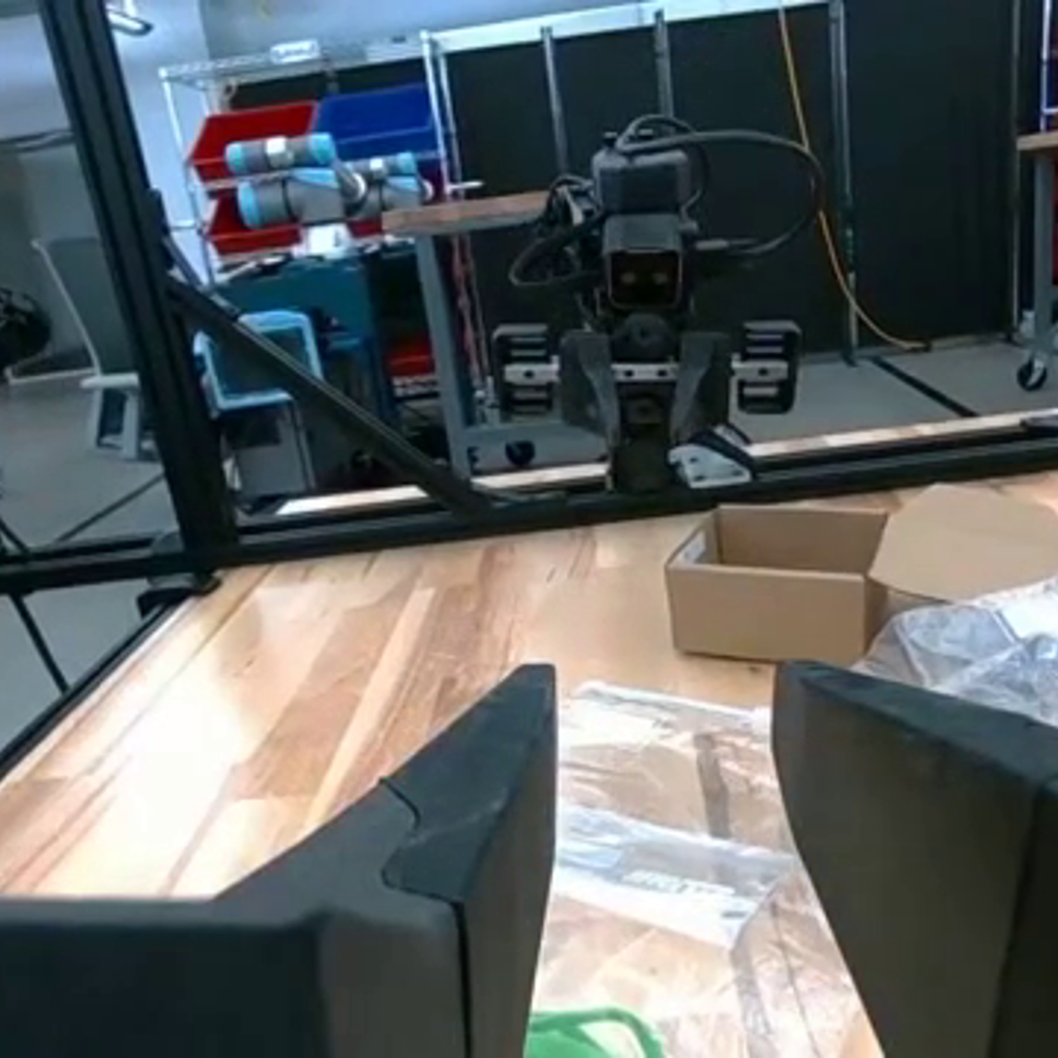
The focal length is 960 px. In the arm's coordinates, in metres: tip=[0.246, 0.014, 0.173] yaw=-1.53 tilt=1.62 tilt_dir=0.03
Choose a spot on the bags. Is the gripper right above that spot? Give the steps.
Bags: at (1041, 648)
Going straight down, the gripper lands: below the picture
Error right in the picture: about 0.150 m
Error up in the picture: about 0.230 m
Picture right, in the arm's axes = (cos(yaw), sin(yaw)) = (cos(-1.53), sin(-1.53)) = (0.041, -0.999)
Picture up, in the arm's axes = (-sin(yaw), cos(yaw)) = (0.999, 0.041)
Move = error right * picture right + error up * picture up = 0.150 * (0.041, -0.999) + 0.230 * (0.999, 0.041) = (0.236, -0.140) m
Target = tip + move = (0.246, 0.014) + (0.236, -0.140) = (0.482, -0.126) m
Distance to move = sqrt(0.236^2 + (-0.140)^2) = 0.274 m
Lined up (within 0.02 m)? 0.274 >= 0.02, so no
